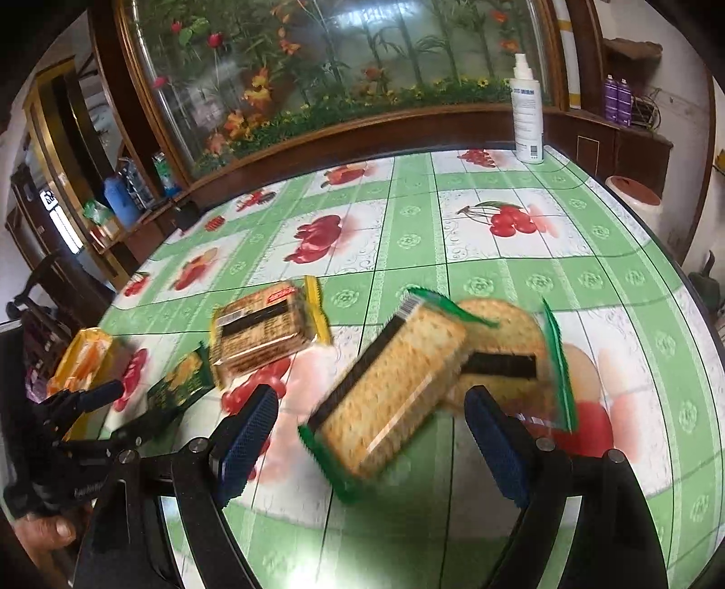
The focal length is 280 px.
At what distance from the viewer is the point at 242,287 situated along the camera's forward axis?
27.4cm

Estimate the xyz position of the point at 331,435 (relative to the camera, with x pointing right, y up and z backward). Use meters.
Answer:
(-0.019, -0.060, -0.125)

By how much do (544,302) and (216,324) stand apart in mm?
255

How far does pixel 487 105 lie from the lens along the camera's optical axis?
792 millimetres

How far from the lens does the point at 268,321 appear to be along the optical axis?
0.641 ft

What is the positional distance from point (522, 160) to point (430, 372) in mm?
391

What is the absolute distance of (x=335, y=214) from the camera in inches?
12.76

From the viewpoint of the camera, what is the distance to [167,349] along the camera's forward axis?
0.241 m

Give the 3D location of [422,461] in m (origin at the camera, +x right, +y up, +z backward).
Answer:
(0.027, -0.076, -0.127)

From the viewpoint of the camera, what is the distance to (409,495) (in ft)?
0.379

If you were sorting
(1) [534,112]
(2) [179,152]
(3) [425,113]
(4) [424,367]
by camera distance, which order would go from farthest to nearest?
(2) [179,152]
(3) [425,113]
(1) [534,112]
(4) [424,367]

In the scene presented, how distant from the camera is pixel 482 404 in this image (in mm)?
93

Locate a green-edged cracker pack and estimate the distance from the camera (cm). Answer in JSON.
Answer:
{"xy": [394, 394], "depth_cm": 12.0}

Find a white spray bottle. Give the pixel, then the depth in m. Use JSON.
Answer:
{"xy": [525, 113], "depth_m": 0.269}

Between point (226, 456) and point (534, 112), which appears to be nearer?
point (226, 456)

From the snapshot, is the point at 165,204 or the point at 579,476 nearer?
the point at 579,476

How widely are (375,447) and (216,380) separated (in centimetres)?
14.3

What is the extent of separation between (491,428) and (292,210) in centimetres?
37.7

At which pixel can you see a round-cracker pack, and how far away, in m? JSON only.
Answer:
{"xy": [507, 349], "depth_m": 0.138}

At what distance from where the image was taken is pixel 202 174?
111.7 centimetres
